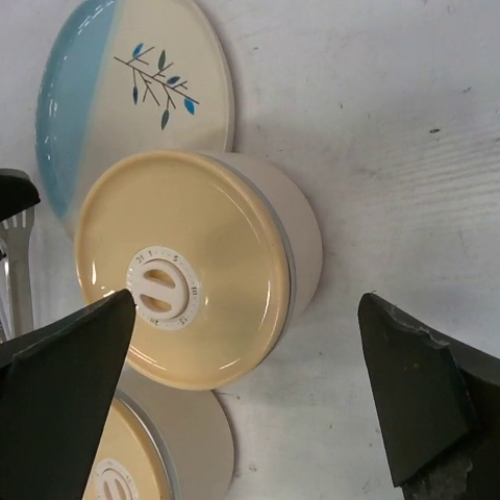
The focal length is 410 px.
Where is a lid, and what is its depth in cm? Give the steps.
Location: (175, 229)
Opposite edges: (116, 164), (254, 365)
Span in the image = √((254 − 116)² + (365 − 164)²) = 244 px
Real span ≈ 11.1 cm
Depth = focal length × real span ÷ span in the image = 410 × 11.1 ÷ 244 = 18.7 cm
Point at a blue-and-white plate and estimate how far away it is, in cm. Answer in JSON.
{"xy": [135, 78], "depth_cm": 29.0}
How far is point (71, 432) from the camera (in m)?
0.103
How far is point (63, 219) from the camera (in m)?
0.347
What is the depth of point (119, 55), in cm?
29.6
